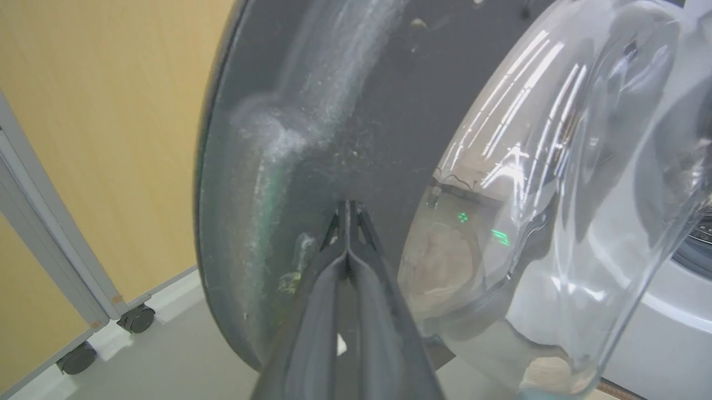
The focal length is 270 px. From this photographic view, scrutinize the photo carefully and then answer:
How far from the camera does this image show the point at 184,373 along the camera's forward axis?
0.565 m

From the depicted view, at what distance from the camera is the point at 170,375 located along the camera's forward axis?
0.561m

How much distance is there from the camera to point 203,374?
1.834ft

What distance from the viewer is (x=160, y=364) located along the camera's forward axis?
1.916 ft

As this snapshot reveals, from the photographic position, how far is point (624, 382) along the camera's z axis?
1.567 feet

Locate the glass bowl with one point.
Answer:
(556, 195)
